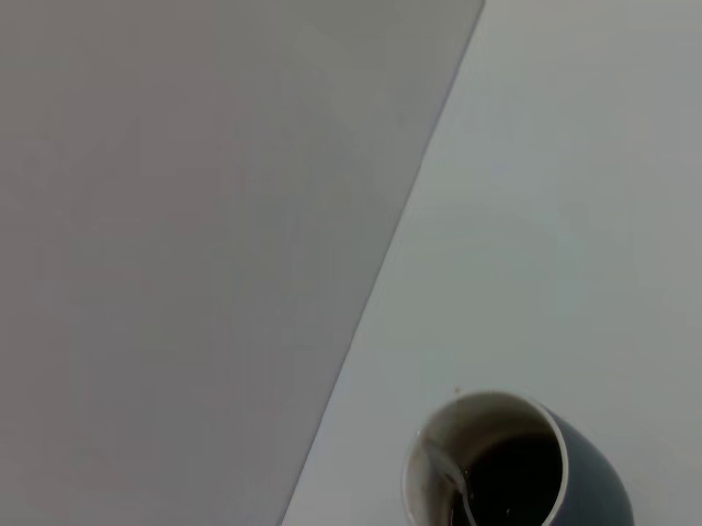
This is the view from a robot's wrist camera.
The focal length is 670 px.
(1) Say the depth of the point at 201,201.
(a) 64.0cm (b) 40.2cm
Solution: (b) 40.2cm
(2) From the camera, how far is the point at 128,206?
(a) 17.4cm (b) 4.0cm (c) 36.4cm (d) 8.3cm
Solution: (c) 36.4cm
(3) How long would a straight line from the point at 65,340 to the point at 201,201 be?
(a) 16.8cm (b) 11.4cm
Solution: (b) 11.4cm
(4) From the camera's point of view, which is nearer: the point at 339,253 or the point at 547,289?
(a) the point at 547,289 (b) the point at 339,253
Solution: (a) the point at 547,289
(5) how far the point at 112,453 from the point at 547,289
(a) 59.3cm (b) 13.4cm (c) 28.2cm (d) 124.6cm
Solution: (c) 28.2cm
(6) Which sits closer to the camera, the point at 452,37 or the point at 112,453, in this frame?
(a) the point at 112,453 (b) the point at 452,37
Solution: (a) the point at 112,453
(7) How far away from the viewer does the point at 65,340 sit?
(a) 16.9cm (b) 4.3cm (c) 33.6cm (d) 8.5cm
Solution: (c) 33.6cm
